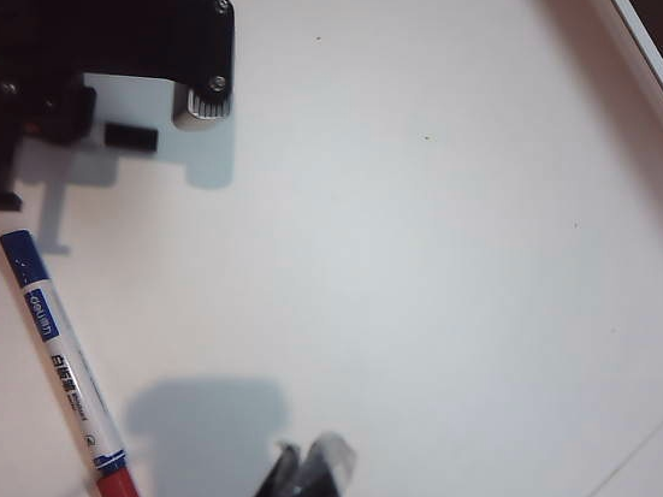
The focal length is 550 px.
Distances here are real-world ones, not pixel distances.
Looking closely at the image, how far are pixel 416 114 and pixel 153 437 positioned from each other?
305 mm

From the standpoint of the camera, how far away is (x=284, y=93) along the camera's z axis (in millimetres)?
409

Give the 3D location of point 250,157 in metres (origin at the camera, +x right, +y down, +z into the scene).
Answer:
(-0.057, -0.065, 0.388)

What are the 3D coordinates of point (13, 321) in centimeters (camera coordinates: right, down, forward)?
(-17.7, 4.1, 31.6)

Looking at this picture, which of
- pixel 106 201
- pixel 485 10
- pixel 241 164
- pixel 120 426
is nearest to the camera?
pixel 120 426

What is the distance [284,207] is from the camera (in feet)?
1.273

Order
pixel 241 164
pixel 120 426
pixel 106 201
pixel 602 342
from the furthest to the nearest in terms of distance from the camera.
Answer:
1. pixel 602 342
2. pixel 241 164
3. pixel 106 201
4. pixel 120 426

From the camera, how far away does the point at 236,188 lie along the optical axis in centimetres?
37.9

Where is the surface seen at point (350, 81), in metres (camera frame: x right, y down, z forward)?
(0.015, -0.133, 0.432)

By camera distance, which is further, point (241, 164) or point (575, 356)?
point (575, 356)

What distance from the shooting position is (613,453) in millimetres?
436

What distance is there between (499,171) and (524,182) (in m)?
0.025

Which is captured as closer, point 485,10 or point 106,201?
point 106,201

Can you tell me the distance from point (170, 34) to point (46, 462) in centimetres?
23.4

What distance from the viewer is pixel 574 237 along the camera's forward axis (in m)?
0.475

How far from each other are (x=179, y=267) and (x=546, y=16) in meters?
0.429

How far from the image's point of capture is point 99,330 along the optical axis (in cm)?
33.1

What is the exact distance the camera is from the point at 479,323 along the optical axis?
0.421m

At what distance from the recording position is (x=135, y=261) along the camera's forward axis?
0.346 m

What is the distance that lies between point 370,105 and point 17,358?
0.294m

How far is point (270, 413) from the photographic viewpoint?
13.89 inches

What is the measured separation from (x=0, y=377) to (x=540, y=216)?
16.00 inches
